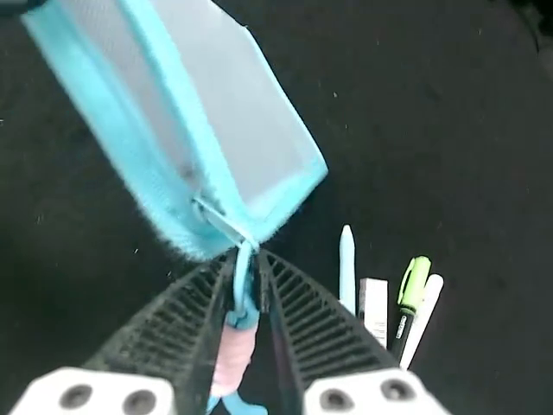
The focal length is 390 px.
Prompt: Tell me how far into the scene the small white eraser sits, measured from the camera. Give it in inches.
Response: 11.5 inches

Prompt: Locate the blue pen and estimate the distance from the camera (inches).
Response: column 348, row 267, 11.7 inches

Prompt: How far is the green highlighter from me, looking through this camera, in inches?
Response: 11.8 inches

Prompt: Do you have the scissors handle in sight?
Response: no

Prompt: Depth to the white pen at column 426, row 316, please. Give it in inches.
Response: 11.8 inches

